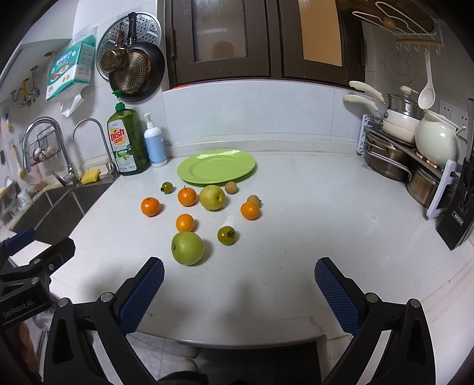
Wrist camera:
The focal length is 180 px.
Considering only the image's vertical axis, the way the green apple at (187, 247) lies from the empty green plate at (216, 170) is down.
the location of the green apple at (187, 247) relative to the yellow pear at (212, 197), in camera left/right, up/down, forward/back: 2.0 cm to the left, 7.0 cm down and 10.4 cm back
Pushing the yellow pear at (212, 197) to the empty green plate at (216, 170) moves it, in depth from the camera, farther
